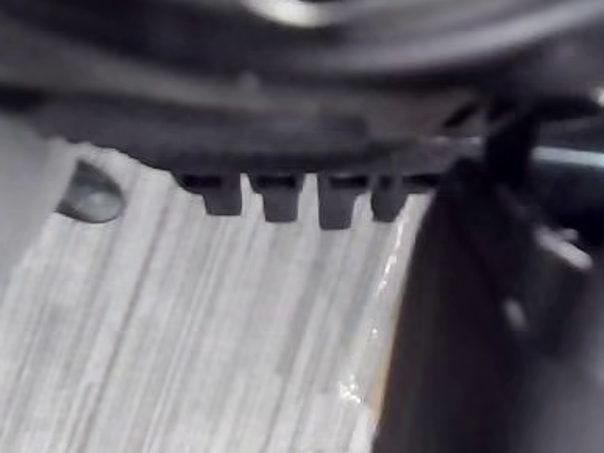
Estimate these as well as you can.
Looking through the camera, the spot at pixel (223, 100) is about 55mm away.
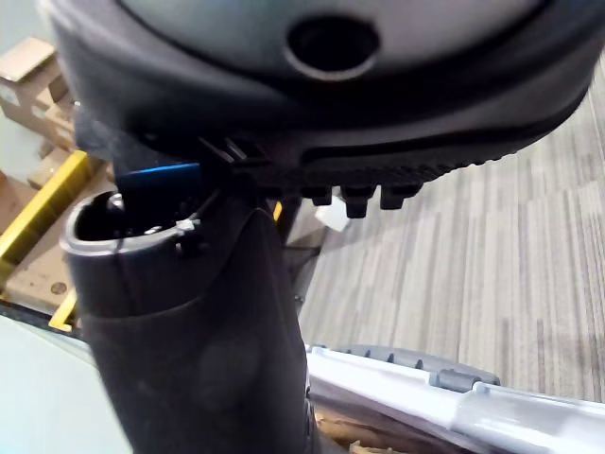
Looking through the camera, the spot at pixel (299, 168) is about 74mm away.
